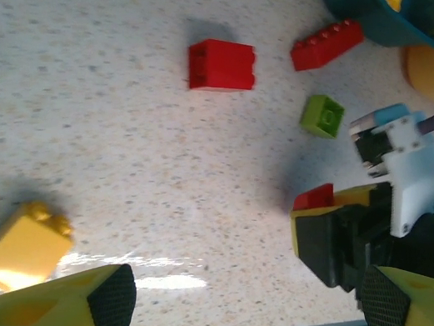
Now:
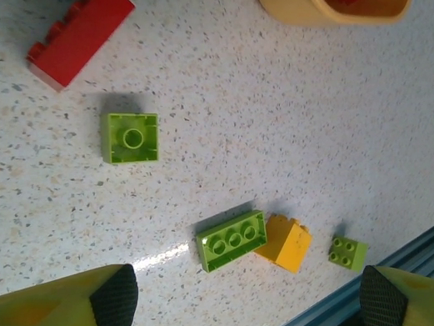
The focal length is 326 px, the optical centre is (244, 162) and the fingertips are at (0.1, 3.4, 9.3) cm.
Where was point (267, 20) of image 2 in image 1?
[405, 84]
